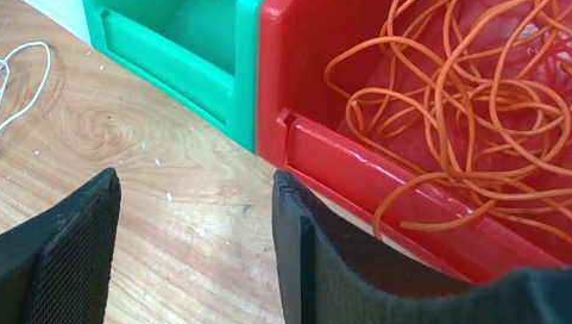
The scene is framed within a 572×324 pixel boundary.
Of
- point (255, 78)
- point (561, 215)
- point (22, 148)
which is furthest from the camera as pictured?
point (22, 148)

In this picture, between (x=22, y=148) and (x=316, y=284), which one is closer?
(x=316, y=284)

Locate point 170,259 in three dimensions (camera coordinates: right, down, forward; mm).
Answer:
(-55, 46, 241)

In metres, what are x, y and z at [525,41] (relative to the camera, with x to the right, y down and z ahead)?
(0.078, -0.040, 0.176)

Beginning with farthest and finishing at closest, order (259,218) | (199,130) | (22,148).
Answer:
(22,148) > (199,130) > (259,218)

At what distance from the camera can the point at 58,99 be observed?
11.99 inches

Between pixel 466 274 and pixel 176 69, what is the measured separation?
0.136 metres

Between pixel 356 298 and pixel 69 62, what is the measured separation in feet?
0.974

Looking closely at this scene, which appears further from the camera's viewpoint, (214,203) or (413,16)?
(214,203)

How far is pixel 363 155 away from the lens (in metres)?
0.167

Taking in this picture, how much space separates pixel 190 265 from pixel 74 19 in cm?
14.5

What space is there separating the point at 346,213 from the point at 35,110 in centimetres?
22.2

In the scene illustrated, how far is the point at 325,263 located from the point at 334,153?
0.090 meters

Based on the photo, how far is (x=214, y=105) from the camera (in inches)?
8.21

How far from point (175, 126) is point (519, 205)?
16.5cm

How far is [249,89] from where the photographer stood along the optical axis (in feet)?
0.593

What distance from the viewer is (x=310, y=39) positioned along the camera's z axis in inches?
6.67

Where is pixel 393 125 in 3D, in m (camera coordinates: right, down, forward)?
(0.039, -0.014, 0.196)

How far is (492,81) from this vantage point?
0.167 meters

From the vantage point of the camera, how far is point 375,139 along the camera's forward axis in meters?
0.197

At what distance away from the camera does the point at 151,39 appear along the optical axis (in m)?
0.224

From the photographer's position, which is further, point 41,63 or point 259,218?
point 41,63

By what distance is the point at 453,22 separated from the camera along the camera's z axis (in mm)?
195
